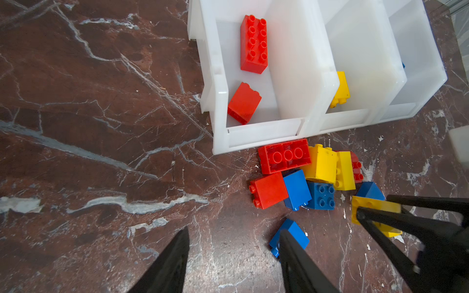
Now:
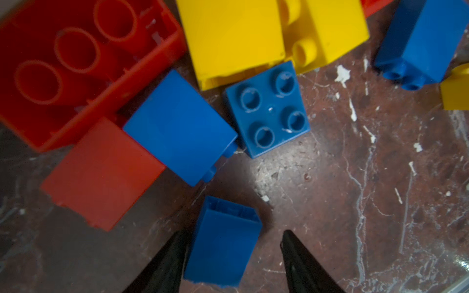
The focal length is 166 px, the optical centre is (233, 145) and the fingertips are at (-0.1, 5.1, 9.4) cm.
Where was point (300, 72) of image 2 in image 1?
[335, 188]
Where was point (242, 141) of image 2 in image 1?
[312, 201]
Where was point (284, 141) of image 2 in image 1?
[327, 209]
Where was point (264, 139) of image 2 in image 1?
[322, 203]
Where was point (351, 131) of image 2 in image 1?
[343, 222]
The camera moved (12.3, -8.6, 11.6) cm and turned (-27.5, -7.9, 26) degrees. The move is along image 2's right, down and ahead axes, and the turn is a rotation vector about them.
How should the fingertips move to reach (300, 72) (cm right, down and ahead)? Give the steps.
In image 1: (335, 188)
Lens distortion: small
With the camera's turn undone = (335, 188) rotated by (27.5, 7.9, -26) degrees = (368, 45)
Disparity in x = 368 - 300 = 68 px
Pixels from centre = 368 - 233 = 135 px
Depth = (focal length * move right - pixels from centre * move ahead) / disparity = (166 * 12.3 - 135 * 11.6) / 68 = (2041.8 - 1566) / 68 = 475.8 / 68 = 7.0 cm
Right of the camera = (x - centre x) * depth / focal length = (300 - 233) * 7.0 / 166 = 2.8 cm
Down from the camera = (y - centre y) * depth / focal length = (72 - 145) * 7.0 / 166 = -3.1 cm
Offset = (right, down, depth) - fingertips = (2.8, -3.1, 7.0) - (-0.1, 5.1, 9.4) = (2.9, -8.2, -2.4) cm
Between the fingers? no
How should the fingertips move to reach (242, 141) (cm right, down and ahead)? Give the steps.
In image 1: (312, 201)
Lens distortion: small
With the camera's turn undone = (312, 201) rotated by (27.5, 7.9, -26) degrees = (343, 73)
Disparity in x = 343 - 242 = 101 px
Pixels from centre = 343 - 233 = 110 px
Depth = (focal length * move right - pixels from centre * move ahead) / disparity = (166 * 12.3 - 110 * 11.6) / 101 = (2041.8 - 1276) / 101 = 765.8 / 101 = 7.6 cm
Right of the camera = (x - centre x) * depth / focal length = (242 - 233) * 7.6 / 166 = 0.4 cm
Down from the camera = (y - centre y) * depth / focal length = (141 - 145) * 7.6 / 166 = -0.2 cm
Offset = (right, down, depth) - fingertips = (0.4, -0.2, 7.6) - (-0.1, 5.1, 9.4) = (0.5, -5.3, -1.8) cm
Between the fingers? no
